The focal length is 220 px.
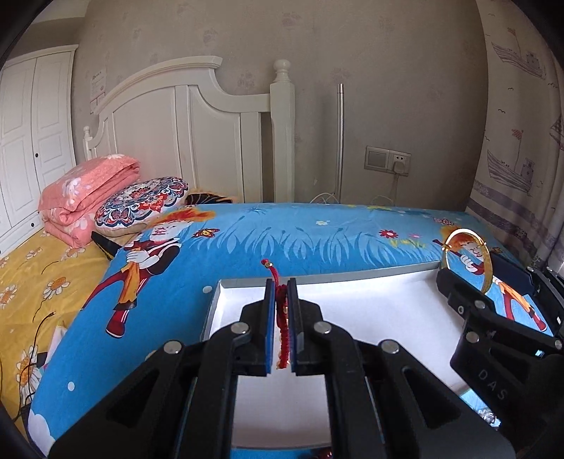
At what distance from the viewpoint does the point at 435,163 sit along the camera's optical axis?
0.643 meters

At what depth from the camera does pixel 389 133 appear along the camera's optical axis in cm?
65.6

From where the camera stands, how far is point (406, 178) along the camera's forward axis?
27.92 inches

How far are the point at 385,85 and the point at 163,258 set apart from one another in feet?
2.729

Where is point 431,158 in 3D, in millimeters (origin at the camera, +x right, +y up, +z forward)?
(563, 277, 641)

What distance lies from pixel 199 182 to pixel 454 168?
1082 millimetres

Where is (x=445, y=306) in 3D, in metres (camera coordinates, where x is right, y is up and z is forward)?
(0.208, -0.093, 0.207)

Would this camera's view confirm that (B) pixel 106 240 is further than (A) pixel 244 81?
No

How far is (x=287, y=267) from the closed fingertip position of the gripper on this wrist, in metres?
0.168

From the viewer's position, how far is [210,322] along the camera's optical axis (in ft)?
0.611

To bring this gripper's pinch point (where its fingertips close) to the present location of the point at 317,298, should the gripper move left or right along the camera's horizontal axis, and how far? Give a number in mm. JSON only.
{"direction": "right", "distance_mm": 40}

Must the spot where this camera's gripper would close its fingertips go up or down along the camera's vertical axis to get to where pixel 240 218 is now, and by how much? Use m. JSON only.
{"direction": "up", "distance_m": 0.062}

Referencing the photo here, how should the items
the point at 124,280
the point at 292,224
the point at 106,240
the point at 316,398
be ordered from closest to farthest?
the point at 316,398, the point at 124,280, the point at 292,224, the point at 106,240

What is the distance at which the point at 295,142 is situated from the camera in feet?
2.520

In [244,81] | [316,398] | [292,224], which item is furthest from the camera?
[244,81]

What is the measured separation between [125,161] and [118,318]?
39.49 inches

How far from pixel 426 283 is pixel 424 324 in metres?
0.074

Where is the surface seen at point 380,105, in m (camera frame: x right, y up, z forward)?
(0.349, 0.450, 0.616)

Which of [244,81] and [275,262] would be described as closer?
[275,262]

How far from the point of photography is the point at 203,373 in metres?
0.048

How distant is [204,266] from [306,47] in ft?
2.619

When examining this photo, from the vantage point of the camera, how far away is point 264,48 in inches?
23.99

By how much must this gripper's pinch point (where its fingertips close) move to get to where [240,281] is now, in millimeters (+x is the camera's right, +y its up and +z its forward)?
(-45, -19, 104)

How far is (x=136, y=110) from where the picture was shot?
0.811 metres

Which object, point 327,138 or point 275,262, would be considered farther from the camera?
point 327,138

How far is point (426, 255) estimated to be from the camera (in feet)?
1.016

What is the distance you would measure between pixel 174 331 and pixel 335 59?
87.1 centimetres
